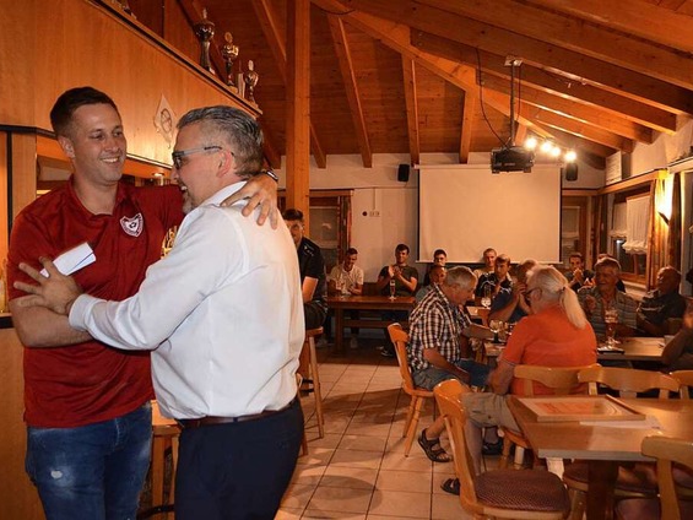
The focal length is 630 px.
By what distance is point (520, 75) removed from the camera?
22.6 ft

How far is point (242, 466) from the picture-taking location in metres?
1.31

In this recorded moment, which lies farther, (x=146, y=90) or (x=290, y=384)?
(x=146, y=90)

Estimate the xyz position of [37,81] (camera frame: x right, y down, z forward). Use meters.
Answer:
(-1.36, -0.79, 2.74)

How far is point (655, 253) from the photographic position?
6976 mm

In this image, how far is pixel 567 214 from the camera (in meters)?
10.1

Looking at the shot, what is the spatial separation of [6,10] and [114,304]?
204 cm

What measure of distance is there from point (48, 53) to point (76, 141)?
54.9 inches

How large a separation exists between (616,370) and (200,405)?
2465mm

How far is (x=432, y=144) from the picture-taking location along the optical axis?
32.6ft

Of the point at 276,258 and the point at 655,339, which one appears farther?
the point at 655,339

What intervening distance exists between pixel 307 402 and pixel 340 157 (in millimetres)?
5666

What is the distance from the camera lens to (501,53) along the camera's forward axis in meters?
5.98

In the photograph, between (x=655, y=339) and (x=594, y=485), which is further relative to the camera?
(x=655, y=339)

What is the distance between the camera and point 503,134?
9569 mm

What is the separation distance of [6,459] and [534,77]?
6.13 metres

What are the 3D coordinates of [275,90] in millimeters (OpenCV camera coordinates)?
(-1002, -2389, 8814)

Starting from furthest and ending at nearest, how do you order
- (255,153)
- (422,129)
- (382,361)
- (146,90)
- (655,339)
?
(422,129)
(382,361)
(655,339)
(146,90)
(255,153)

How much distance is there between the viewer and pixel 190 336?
129cm

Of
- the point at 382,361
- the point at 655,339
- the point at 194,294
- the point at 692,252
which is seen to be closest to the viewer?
the point at 194,294

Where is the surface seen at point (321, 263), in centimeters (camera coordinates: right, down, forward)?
(-18, 2, 454)

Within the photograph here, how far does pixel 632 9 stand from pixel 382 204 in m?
6.06

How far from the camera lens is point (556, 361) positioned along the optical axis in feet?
10.8
